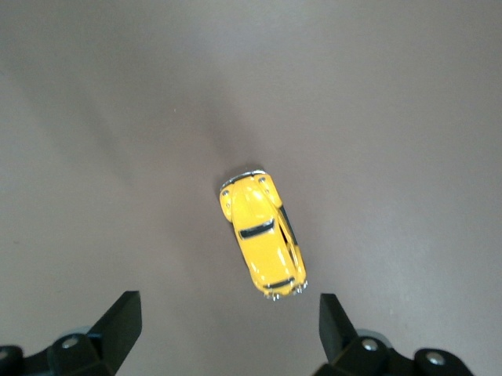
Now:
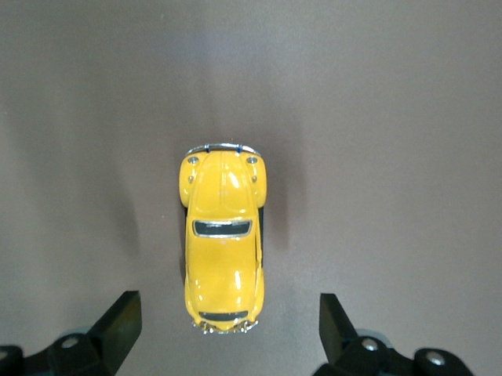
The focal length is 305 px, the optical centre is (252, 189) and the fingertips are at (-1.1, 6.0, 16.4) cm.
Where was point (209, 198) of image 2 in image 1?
[242, 213]
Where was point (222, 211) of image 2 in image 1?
[254, 219]
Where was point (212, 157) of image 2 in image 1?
[236, 186]
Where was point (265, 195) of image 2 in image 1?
[279, 198]
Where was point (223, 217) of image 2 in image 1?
[255, 222]
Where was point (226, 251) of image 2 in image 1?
[264, 243]
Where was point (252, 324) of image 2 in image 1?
[304, 285]
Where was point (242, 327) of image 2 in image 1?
[298, 289]
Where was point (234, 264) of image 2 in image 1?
[273, 249]
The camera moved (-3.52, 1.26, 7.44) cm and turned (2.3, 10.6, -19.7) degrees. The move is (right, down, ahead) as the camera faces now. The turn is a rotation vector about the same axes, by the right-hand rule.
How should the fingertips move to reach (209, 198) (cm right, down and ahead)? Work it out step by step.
In image 1: (242, 213)
Lens distortion: small
Without the rotation = (242, 213) rotated by (-2.3, -10.6, 19.7) degrees = (176, 211)
Parallax in x = 176 - 209 = -33 px
Pixels from centre = 176 - 252 = -76 px
Depth = (focal length * move right - pixels from centre * move ahead) / parallax = (305 * (-3.52) - (-76) * 7.44) / (-33) = (-1073.6 - (-565.44)) / (-33) = -508.16 / (-33) = 15.4 cm
Right of the camera = (x - centre x) * depth / focal length = (209 - 252) * 15.4 / 305 = -2.2 cm
Down from the camera = (y - centre y) * depth / focal length = (198 - 189) * 15.4 / 305 = 0.5 cm
From the fingertips = (right, down, depth) - fingertips = (-2.2, 0.5, 15.4) - (-1.1, 6.0, 16.4) = (-1.1, -5.5, -1.0) cm
Is that point where the fingertips would close? no
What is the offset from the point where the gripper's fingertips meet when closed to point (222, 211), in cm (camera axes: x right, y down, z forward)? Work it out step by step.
In image 1: (254, 219)
Lens distortion: small
Without the rotation = (254, 219) rotated by (-2.3, -10.6, 19.7) degrees = (185, 221)
Parallax in x = 185 - 222 = -37 px
Pixels from centre = 185 - 252 = -67 px
Depth = (focal length * move right - pixels from centre * move ahead) / parallax = (305 * (-3.52) - (-67) * 7.44) / (-37) = (-1073.6 - (-498.48)) / (-37) = -575.12 / (-37) = 15.5 cm
Right of the camera = (x - centre x) * depth / focal length = (222 - 252) * 15.5 / 305 = -1.5 cm
Down from the camera = (y - centre y) * depth / focal length = (211 - 189) * 15.5 / 305 = 1.1 cm
From the fingertips = (right, down, depth) - fingertips = (-1.5, 1.1, 15.5) - (-1.1, 6.0, 16.4) = (-0.4, -4.9, -0.9) cm
Is that point where the fingertips would close? no
